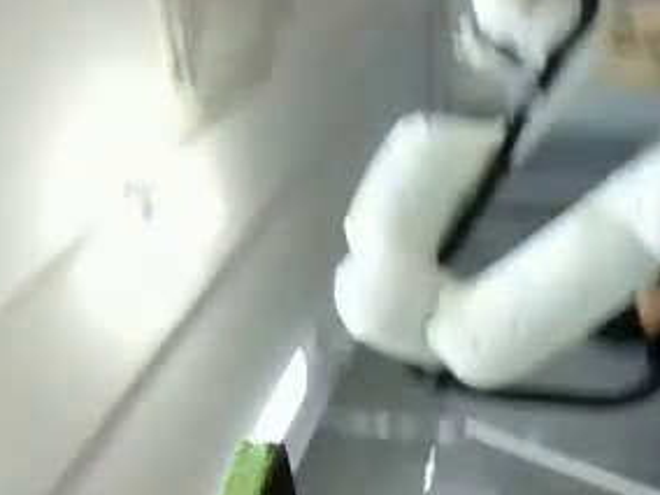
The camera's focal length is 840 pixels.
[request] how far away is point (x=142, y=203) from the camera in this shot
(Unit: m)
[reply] ~2.75m
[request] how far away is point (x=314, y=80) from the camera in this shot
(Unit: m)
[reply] ~3.84m
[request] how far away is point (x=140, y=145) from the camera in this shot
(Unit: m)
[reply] ~2.73m
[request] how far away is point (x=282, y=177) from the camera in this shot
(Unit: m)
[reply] ~3.66m
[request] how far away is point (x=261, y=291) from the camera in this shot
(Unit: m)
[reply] ~3.46m
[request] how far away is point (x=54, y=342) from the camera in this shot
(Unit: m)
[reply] ~2.39m
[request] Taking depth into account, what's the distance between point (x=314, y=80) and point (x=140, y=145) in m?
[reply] ~1.31m
